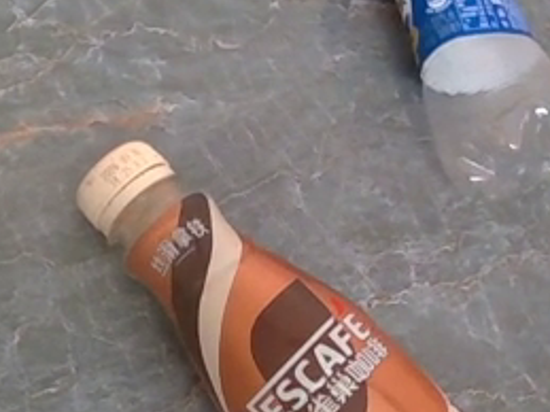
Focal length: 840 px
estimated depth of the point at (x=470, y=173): 37.7 cm
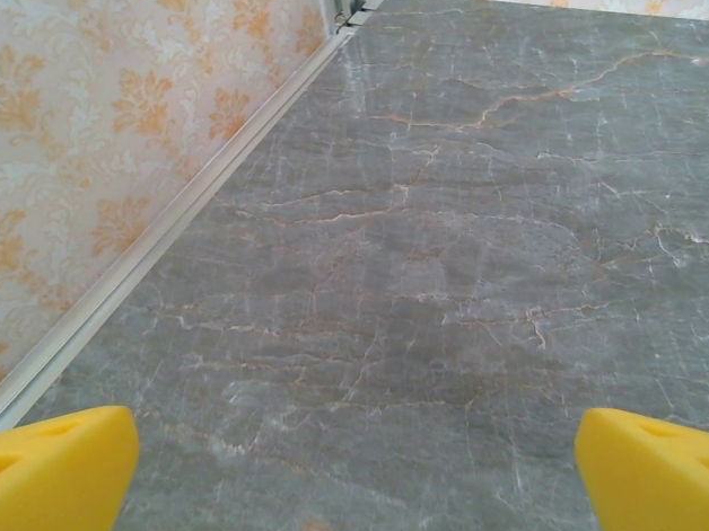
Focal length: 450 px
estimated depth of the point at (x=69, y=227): 30.8 cm
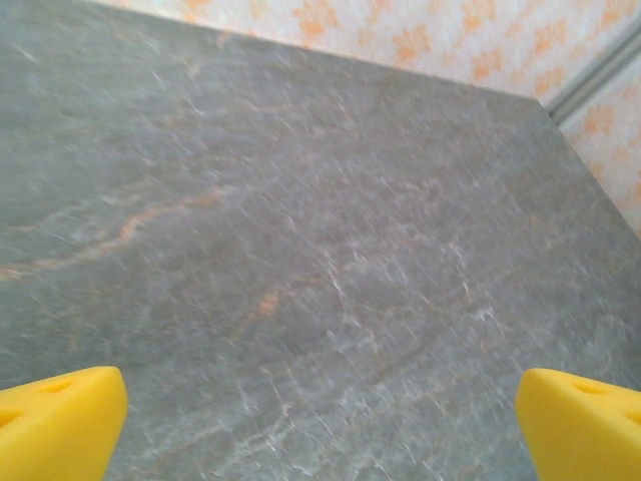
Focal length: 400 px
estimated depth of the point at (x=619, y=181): 62.9 cm
